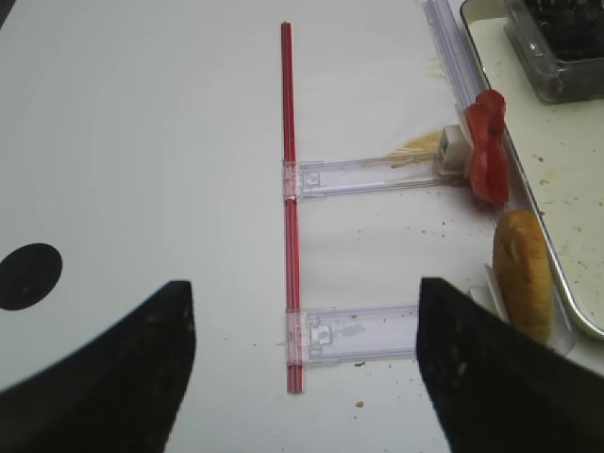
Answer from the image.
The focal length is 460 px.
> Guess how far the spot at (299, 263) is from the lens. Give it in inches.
14.0 in
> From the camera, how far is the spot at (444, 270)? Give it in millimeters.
344 mm
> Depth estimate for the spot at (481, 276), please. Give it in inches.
13.3 in
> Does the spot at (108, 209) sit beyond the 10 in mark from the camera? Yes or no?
yes
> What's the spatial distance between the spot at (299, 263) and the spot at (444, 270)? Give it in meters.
0.109 m
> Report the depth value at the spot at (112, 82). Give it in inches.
19.3 in
